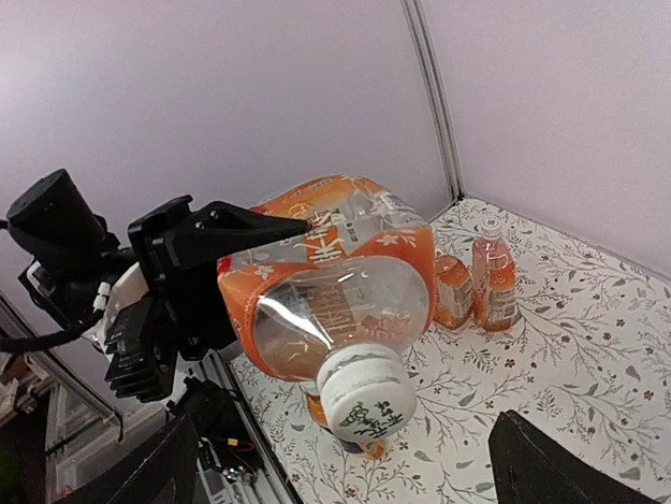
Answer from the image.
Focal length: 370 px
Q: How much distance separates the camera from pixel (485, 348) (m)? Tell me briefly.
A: Pixel (485, 348) appears at a camera distance of 0.554 meters.
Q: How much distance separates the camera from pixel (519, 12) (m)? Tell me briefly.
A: Pixel (519, 12) appears at a camera distance of 0.492 meters.
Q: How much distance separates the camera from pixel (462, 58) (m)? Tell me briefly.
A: Pixel (462, 58) appears at a camera distance of 0.671 meters.
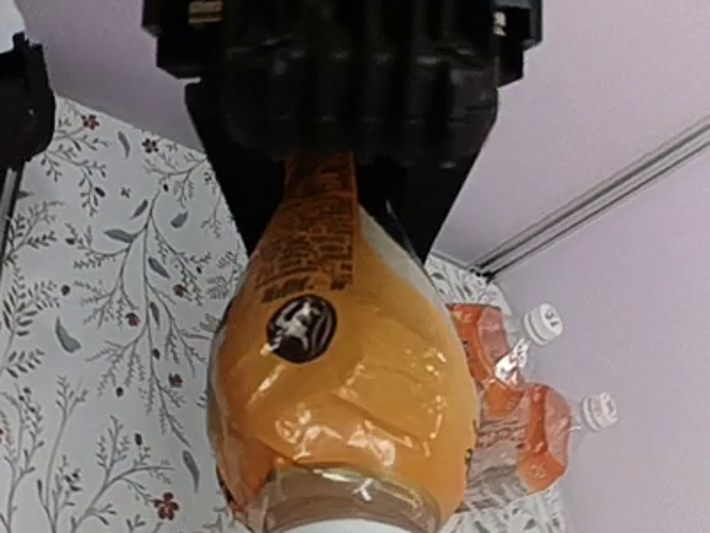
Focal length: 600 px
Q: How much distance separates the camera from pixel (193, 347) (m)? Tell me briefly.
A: Pixel (193, 347) appears at a camera distance of 0.463 meters.
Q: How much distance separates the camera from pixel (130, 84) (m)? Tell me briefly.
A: Pixel (130, 84) appears at a camera distance of 0.559 meters.
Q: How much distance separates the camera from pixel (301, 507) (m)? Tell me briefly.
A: Pixel (301, 507) appears at a camera distance of 0.091 meters.
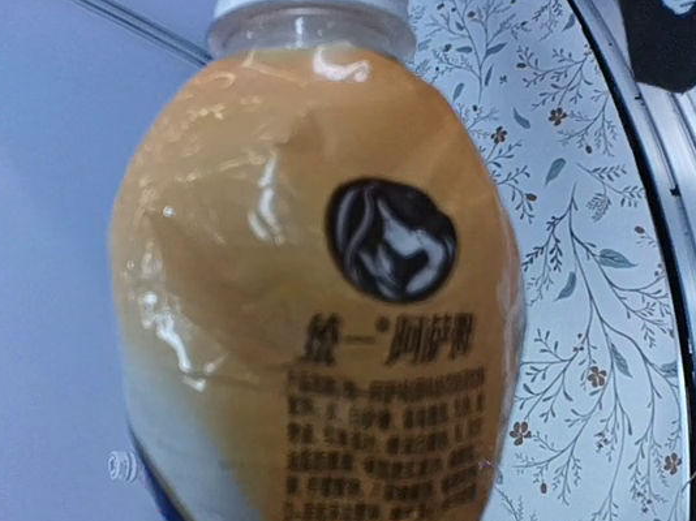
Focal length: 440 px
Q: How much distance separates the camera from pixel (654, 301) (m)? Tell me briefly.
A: Pixel (654, 301) appears at a camera distance of 0.285 meters.
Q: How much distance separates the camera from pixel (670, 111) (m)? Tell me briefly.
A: Pixel (670, 111) appears at a camera distance of 0.302 meters.
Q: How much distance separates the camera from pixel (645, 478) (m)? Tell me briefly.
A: Pixel (645, 478) appears at a camera distance of 0.250 meters.
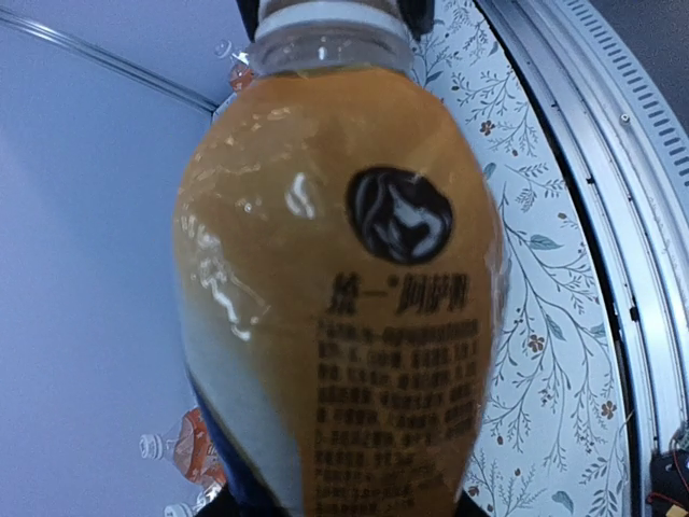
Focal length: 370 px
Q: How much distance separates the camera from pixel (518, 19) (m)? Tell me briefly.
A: Pixel (518, 19) appears at a camera distance of 0.367 meters.
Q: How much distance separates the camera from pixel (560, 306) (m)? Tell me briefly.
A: Pixel (560, 306) appears at a camera distance of 0.287 meters.
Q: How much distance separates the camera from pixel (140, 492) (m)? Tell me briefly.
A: Pixel (140, 492) appears at a camera distance of 0.518 meters.
